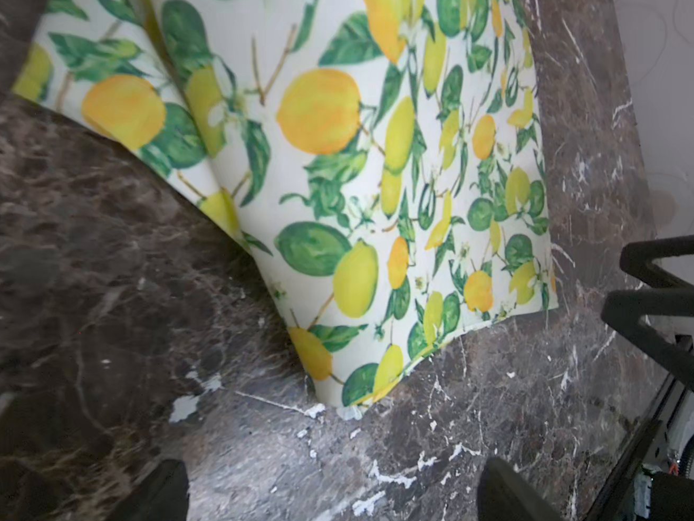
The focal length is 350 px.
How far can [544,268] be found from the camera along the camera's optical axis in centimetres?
22.8

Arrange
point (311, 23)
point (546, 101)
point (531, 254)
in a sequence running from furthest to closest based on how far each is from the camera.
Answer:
point (546, 101) → point (531, 254) → point (311, 23)

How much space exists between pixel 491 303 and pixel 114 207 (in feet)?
0.630

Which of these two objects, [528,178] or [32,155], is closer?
[32,155]

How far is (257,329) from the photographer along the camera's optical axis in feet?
0.471

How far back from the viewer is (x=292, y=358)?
15.1cm

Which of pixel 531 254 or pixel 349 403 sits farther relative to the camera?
pixel 531 254

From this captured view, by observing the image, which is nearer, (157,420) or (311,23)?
(311,23)

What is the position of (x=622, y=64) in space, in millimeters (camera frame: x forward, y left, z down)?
(479, -348, -231)

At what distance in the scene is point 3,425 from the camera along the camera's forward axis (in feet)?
0.309

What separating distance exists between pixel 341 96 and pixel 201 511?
0.455 feet

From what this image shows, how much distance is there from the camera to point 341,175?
0.356 ft

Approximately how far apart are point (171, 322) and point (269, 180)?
2.40 inches

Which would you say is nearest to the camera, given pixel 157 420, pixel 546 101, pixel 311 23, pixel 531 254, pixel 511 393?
pixel 311 23

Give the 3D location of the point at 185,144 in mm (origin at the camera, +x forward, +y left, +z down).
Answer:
(117, 53, -35)

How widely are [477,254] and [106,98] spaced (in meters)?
0.182

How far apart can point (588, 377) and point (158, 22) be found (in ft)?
1.274

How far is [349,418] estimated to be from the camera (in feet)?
0.542

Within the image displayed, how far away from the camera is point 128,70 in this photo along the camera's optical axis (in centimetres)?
10.9

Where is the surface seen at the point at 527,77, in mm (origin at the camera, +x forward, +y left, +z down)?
(225, -109, -103)

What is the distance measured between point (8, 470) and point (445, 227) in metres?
0.183

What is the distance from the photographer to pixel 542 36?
1.129 ft

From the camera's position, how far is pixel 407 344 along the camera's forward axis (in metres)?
0.163
